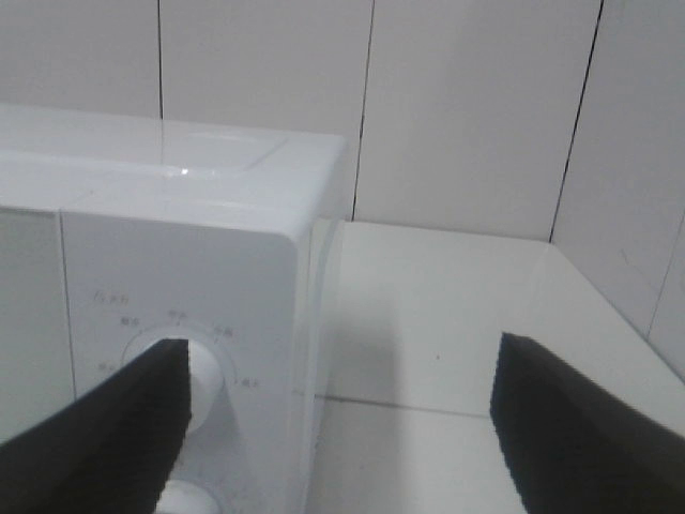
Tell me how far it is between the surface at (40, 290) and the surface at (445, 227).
89.2 cm

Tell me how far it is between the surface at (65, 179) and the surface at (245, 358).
12.0 cm

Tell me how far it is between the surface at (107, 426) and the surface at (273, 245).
13.2 cm

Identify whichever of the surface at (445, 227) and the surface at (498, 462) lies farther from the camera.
the surface at (445, 227)

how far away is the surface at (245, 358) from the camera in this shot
22.2 cm

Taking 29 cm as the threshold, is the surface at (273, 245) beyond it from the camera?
no

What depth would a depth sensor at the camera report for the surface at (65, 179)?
25.0 cm

